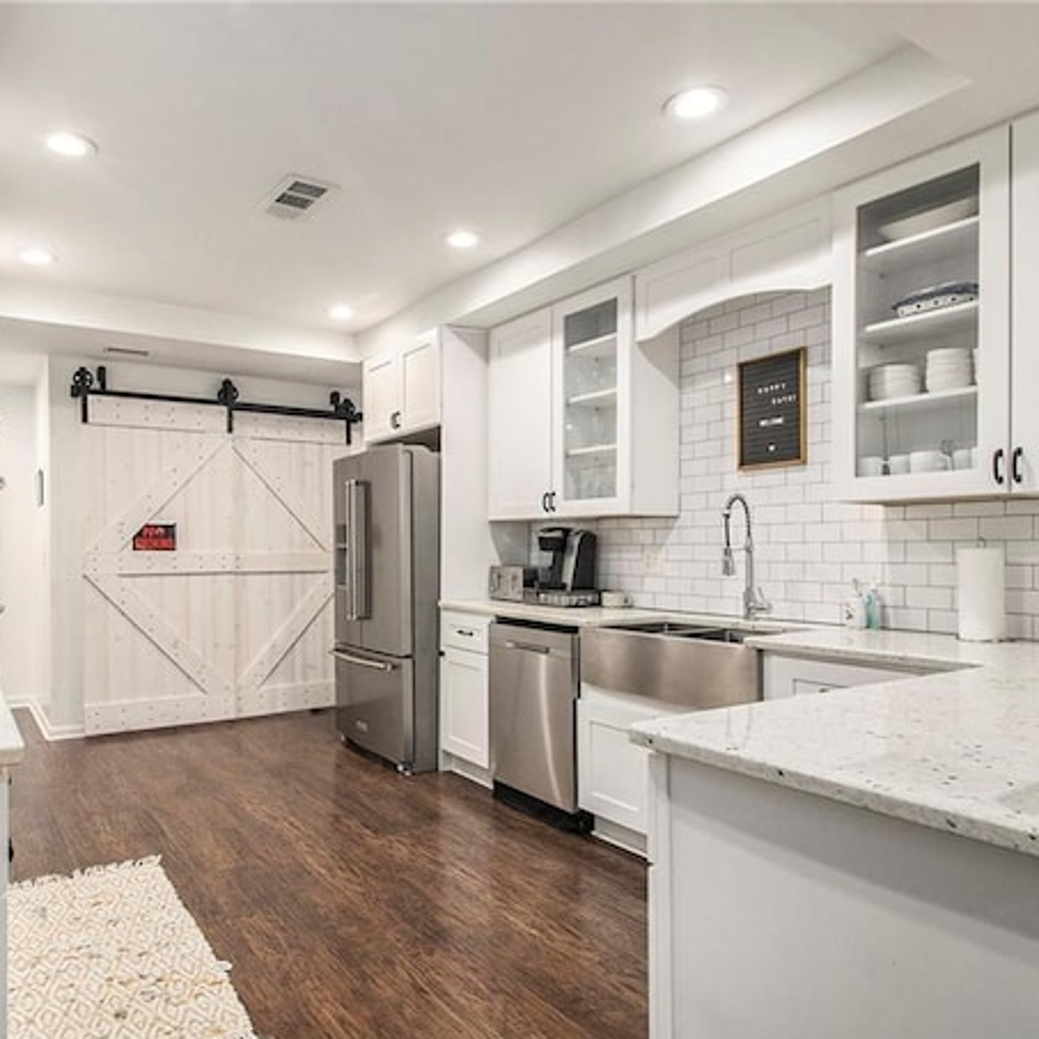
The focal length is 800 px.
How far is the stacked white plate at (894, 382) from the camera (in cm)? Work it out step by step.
Edge pixels: (868, 382), (920, 382)
Physical size ≈ 16.5 cm
Size in pixels = 920 - 868 = 52 px
Depth = focal length × physical size / size in pixels = 800 × 16.5 / 52 = 253.8 cm
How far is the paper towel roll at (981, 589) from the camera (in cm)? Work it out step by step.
Edge pixels: (980, 547), (982, 642)
Physical size ≈ 29.1 cm
Size in pixels = √((982 - 980)² + (642 - 547)²) = 95 px
Depth = focal length × physical size / size in pixels = 800 × 29.1 / 95 = 245.1 cm
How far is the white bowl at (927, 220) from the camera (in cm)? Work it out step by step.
Edge pixels: (882, 238), (977, 207)
Physical size ≈ 31.0 cm
Size in pixels = √((977 - 882)² + (238 - 207)²) = 100 px
Depth = focal length × physical size / size in pixels = 800 × 31.0 / 100 = 248.0 cm
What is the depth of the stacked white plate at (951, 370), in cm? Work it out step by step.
Edge pixels: (924, 371), (972, 371)
Physical size ≈ 14.5 cm
Size in pixels = 972 - 924 = 48 px
Depth = focal length × physical size / size in pixels = 800 × 14.5 / 48 = 241.7 cm
